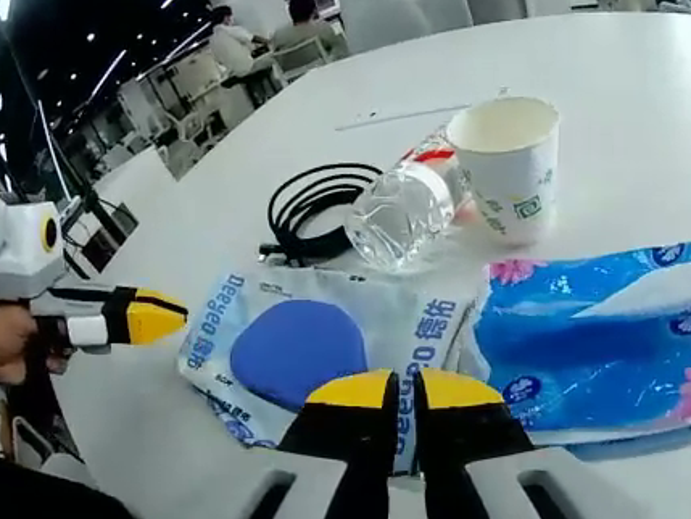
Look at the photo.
Find the real distance, not the image one, between the paper cup at (509, 165) and the point at (395, 506). Answer in centimeters.
19.2 cm.
How much distance separates the camera from the point at (495, 358) in centimeters?
14.0 cm.
Which is more close to camera, the paper cup at (509, 165) or the point at (585, 384)?
The point at (585, 384).
Quick one: depth of the point at (242, 415) in centimeters?
21.7 cm.
